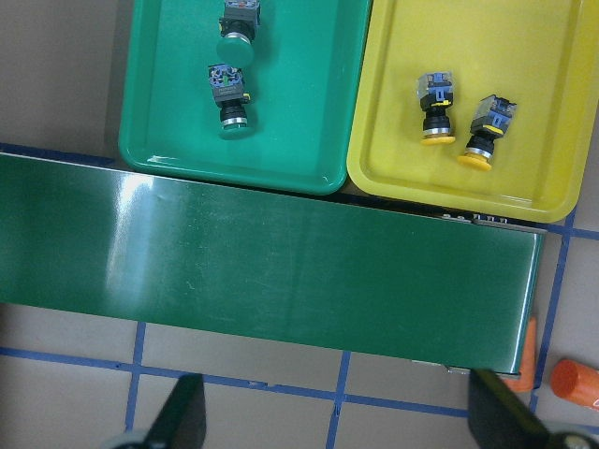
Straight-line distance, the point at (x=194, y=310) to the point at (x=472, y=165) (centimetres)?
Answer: 34.5
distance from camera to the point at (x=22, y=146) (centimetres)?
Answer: 50.2
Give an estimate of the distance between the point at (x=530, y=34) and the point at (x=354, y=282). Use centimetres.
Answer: 35.2
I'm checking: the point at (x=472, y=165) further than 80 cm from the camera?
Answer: No.
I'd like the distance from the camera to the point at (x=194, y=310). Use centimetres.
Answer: 44.7
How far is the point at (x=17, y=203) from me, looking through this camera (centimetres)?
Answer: 43.6
